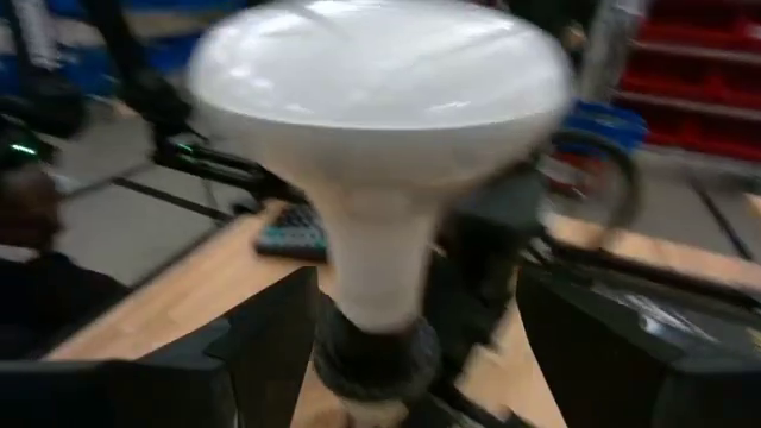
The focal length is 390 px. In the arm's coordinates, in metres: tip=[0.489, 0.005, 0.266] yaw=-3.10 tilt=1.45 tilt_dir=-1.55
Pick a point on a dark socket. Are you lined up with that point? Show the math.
Dark socket: pixel (375, 356)
Where the gripper would land, going straight down: below the image
Offset right in the image ~ -0.007 m
Offset up in the image ~ 0.037 m
Image right, in the arm's axes = (cos(yaw), sin(yaw)) = (cos(-3.10), sin(-3.10)) = (-0.999, -0.042)
Image up, in the arm's axes = (-sin(yaw), cos(yaw)) = (0.042, -0.999)
Move = offset right * image right + offset up * image up = -0.007 * (-0.999, -0.042) + 0.037 * (0.042, -0.999) = (0.009, -0.037) m
New position = tip + move = (0.489, 0.005) + (0.009, -0.037) = (0.498, -0.032) m
Distance to move = sqrt(0.009**2 + (-0.037)**2) = 0.038 m
Lined up (within 0.02 m)? 0.038 >= 0.02, so no
